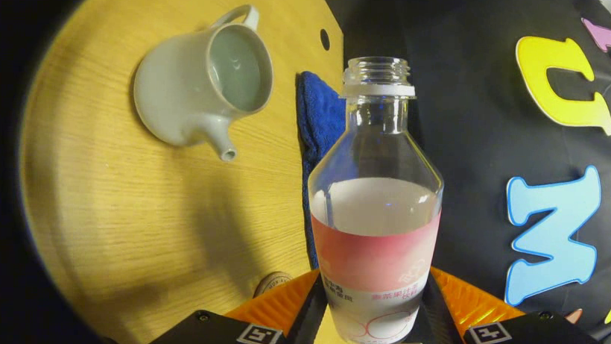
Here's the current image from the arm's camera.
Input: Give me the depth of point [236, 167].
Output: It's 20.7 cm away.
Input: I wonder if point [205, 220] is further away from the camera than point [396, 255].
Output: Yes
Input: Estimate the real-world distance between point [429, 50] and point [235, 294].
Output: approx 61.4 cm
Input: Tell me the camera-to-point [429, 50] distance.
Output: I'd say 43.3 cm.
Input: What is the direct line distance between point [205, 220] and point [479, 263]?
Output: It comes to 48.3 cm.
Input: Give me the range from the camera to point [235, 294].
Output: Somewhere near 17.4 cm.
